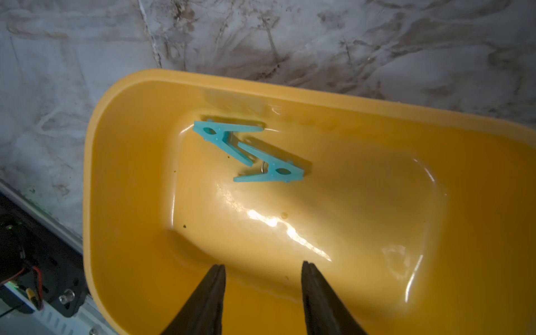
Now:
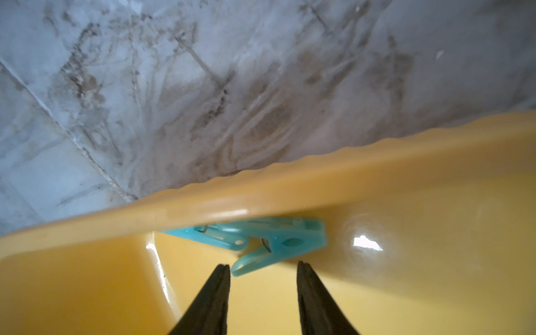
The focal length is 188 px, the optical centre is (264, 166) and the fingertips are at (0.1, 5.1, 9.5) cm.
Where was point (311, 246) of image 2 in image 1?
[293, 177]
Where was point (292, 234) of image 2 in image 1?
[285, 166]
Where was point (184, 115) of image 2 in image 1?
[244, 67]
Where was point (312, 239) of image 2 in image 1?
[296, 174]
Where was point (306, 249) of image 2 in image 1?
[289, 179]
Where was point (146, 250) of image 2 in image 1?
[178, 135]
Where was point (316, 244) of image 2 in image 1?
[297, 177]
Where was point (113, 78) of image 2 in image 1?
[207, 20]
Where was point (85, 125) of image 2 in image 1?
[169, 39]
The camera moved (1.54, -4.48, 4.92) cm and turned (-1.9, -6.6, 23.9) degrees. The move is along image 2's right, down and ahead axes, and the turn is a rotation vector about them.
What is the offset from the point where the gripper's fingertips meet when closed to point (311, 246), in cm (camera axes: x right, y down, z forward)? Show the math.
Match in image 1: (293, 177)
Lens distortion: small
With the camera's turn undone = (293, 177) rotated by (1.9, 6.6, -23.9) degrees = (316, 154)
Shift in y = 154 − 246 = -92 px
Pixels from centre = 154 − 166 = -12 px
Depth = (focal length × move down − pixels from centre × move ahead) ÷ shift = (188 × (-4.48) − (-12) × 4.92) ÷ (-92) = (-842.24 − (-59.04)) ÷ (-92) = -783.2 ÷ (-92) = 8.5 cm
Right of the camera ≈ 2.1 cm
Down from the camera ≈ 3.4 cm
Offset = (right, down, depth) − fingertips = (2.1, 3.4, 8.5) − (0.1, 5.1, 9.5) = (2.0, -1.7, -1.0) cm
If I closed now, would that point be between the fingertips? no
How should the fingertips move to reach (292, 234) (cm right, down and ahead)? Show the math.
Match in image 1: (285, 166)
Lens distortion: small
With the camera's turn undone = (285, 166) rotated by (1.9, 6.6, -23.9) degrees = (304, 147)
Shift in y = 147 − 234 = -87 px
Pixels from centre = 147 − 166 = -19 px
Depth = (focal length × move down − pixels from centre × move ahead) ÷ shift = (188 × (-4.48) − (-19) × 4.92) ÷ (-87) = (-842.24 − (-93.48)) ÷ (-87) = -748.76 ÷ (-87) = 8.6 cm
Right of the camera ≈ 1.3 cm
Down from the camera ≈ 2.9 cm
Offset = (right, down, depth) − fingertips = (1.3, 2.9, 8.6) − (0.1, 5.1, 9.5) = (1.2, -2.2, -0.9) cm
If I closed now, would that point be between the fingertips? no
